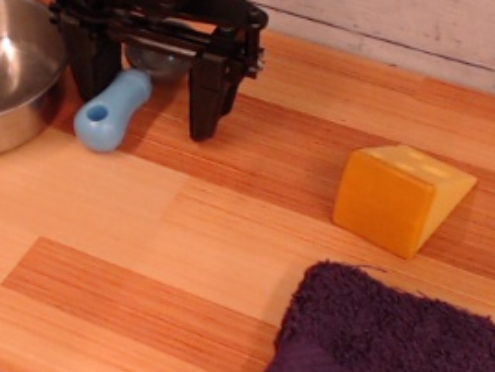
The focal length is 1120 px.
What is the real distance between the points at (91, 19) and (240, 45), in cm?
6.8
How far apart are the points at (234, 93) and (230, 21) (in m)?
0.053
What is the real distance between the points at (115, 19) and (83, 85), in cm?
3.8
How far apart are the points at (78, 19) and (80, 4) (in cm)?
0.8
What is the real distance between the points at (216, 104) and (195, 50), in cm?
2.5
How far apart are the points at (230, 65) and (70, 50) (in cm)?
7.6
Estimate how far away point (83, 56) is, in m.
0.501
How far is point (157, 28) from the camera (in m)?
0.490
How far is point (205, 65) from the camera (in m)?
0.475
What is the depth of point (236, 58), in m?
0.477
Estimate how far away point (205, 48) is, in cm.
48.0
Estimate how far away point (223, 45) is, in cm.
47.5
